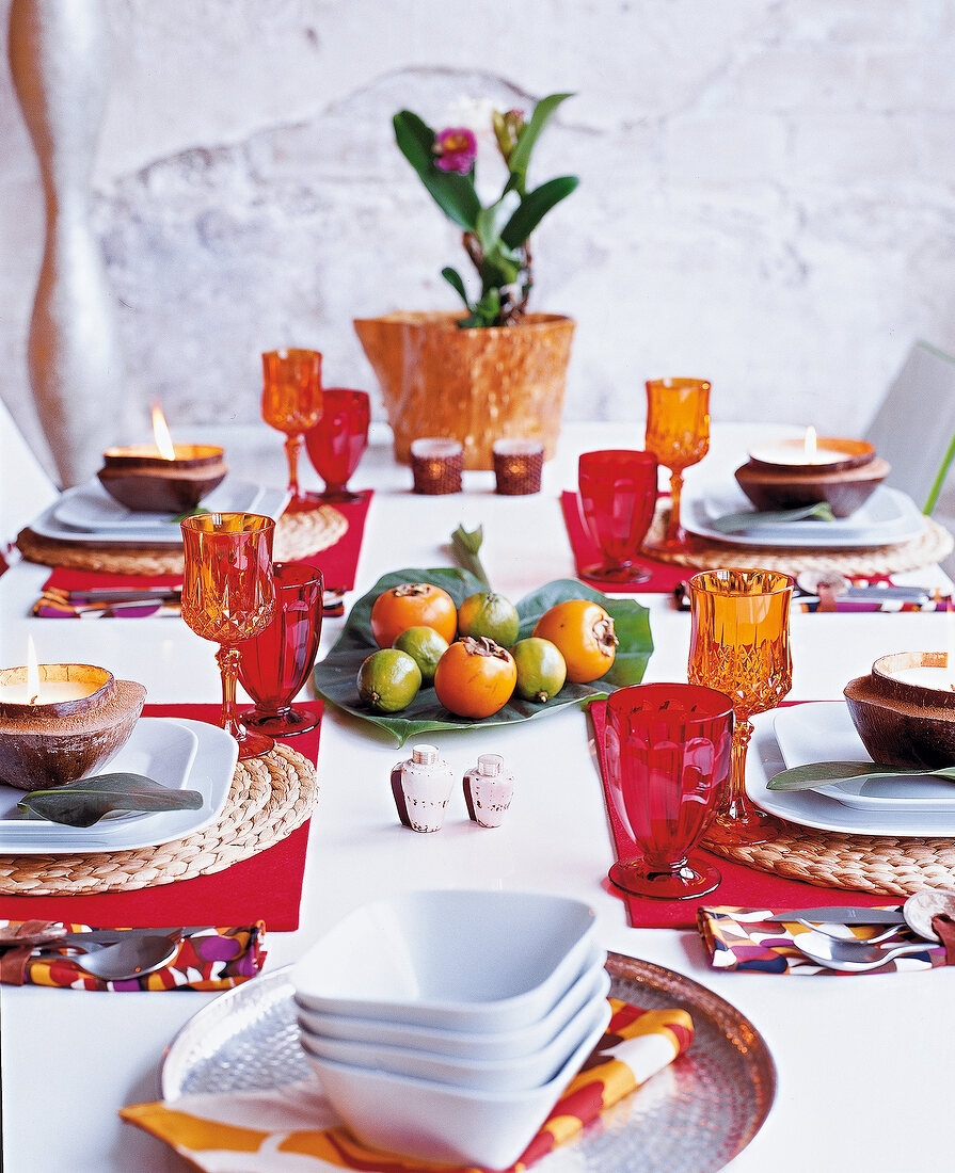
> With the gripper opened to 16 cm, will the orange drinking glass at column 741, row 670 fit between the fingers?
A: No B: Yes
B
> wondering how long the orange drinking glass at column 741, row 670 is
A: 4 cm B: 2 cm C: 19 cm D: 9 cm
C
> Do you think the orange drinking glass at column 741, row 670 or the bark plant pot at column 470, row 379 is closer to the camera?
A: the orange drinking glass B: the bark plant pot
A
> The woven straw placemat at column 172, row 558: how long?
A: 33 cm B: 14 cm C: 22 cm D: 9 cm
A
